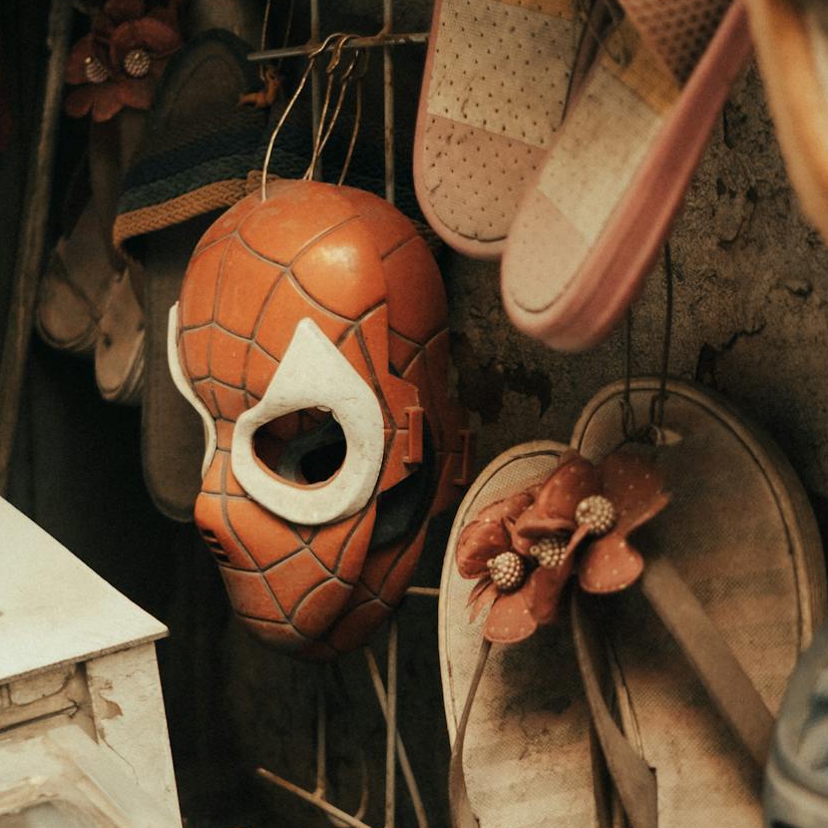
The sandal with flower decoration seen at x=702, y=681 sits 768mm from the camera.
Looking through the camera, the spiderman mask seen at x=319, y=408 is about 916mm away.
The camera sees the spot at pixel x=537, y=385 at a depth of 1006mm.
